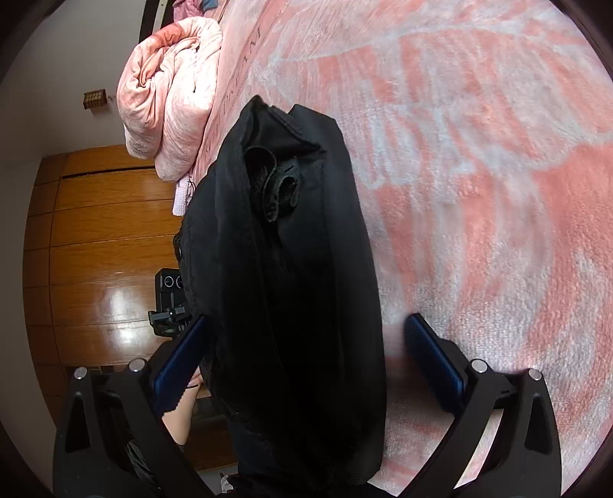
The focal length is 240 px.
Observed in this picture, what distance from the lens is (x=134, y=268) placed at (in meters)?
1.782

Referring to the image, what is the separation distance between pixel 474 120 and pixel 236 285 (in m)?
0.120

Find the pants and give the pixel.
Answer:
[291,291]

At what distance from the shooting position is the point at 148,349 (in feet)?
5.456

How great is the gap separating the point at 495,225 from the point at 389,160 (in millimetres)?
58

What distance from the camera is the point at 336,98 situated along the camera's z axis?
0.415ft

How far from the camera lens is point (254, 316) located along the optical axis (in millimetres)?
100

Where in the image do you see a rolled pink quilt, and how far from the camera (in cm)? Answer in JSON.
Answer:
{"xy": [169, 100], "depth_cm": 55.0}

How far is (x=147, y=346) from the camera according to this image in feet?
5.468

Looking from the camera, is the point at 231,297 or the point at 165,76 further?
the point at 165,76

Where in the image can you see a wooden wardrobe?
(96, 245)

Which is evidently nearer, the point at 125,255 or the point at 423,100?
the point at 423,100

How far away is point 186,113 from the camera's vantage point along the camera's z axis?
21.88 inches

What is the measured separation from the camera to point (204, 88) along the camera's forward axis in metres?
0.543

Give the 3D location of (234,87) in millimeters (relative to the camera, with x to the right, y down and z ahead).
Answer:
(-144, -323, 364)

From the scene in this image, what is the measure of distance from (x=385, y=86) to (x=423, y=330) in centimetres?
11.7

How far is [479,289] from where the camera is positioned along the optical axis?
70 millimetres

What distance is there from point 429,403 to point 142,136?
99.7cm

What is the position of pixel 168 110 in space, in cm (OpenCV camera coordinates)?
(-45.7, -46.1, 56.8)

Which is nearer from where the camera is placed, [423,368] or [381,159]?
[423,368]
